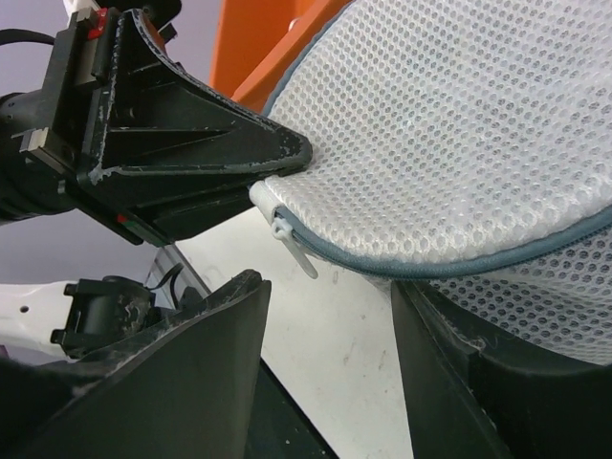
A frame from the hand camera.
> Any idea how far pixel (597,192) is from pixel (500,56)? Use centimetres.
~6.5 centimetres.
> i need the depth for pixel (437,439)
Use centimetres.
~8.9 centimetres.
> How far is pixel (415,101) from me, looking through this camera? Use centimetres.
~15.2 centimetres.
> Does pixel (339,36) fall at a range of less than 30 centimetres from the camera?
Yes.
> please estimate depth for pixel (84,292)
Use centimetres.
~42.4 centimetres.
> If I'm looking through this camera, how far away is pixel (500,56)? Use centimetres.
~13.8 centimetres.
